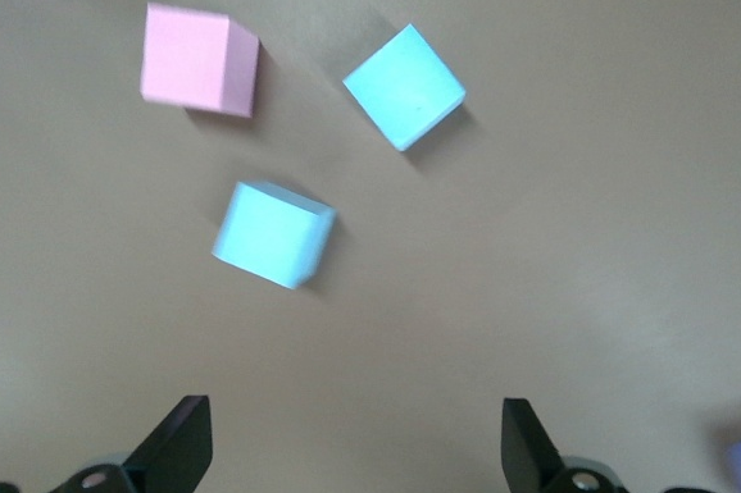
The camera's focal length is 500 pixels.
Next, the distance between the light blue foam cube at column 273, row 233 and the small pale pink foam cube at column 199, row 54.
0.136 m
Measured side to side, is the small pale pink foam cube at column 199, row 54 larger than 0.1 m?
No
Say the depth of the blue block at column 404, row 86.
0.338 m
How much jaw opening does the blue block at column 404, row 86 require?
0.060 m
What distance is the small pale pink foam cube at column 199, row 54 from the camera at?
0.346 m
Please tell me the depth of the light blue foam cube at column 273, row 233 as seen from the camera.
0.360 m
